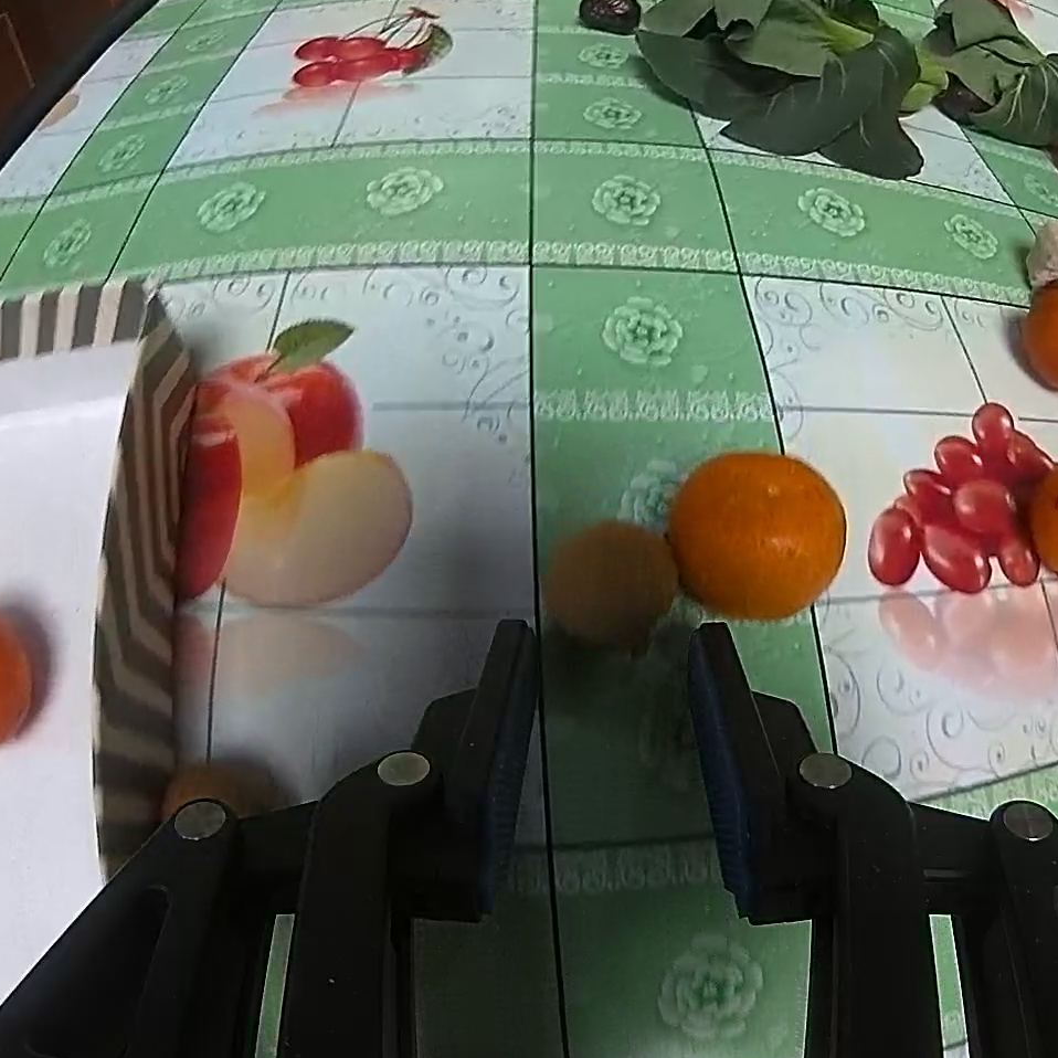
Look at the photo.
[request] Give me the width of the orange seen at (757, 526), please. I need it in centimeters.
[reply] 3.3cm.
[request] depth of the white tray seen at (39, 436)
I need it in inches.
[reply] 5.1in.
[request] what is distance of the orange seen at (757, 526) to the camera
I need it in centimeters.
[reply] 11.9cm.
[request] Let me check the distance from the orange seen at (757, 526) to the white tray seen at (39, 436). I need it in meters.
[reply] 0.174m.
